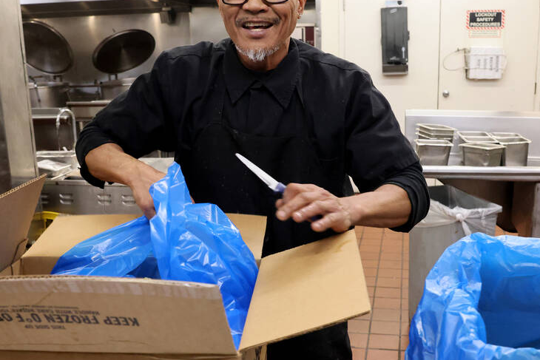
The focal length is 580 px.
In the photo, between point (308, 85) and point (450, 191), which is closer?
point (308, 85)

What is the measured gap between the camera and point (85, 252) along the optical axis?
1.00 m

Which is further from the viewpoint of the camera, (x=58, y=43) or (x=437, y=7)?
(x=58, y=43)

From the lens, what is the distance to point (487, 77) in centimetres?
498

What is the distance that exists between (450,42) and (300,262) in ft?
14.8

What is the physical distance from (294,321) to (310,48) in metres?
0.99

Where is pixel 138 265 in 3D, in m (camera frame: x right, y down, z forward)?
(-0.23, 0.15, 1.02)

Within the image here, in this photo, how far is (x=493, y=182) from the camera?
3128mm

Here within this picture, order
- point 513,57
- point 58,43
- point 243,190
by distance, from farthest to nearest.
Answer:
point 58,43
point 513,57
point 243,190

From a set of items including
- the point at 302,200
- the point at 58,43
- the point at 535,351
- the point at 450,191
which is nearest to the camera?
the point at 535,351

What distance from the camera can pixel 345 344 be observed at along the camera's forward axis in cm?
157

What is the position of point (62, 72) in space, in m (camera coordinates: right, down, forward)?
(-2.13, -1.10, 6.12)

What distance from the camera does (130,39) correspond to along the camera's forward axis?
6.01m

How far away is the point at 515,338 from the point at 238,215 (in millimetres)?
563

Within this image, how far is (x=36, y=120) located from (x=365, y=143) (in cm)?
414

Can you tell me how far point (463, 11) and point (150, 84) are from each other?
4.09 m

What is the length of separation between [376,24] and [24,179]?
10.8 feet

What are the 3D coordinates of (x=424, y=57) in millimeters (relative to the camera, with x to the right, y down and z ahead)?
(1360, -1075, 5065)

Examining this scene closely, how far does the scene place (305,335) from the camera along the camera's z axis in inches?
59.4

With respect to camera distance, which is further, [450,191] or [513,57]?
[513,57]

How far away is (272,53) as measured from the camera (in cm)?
143

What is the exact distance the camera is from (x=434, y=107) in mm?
5145

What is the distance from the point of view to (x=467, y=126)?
3415 mm
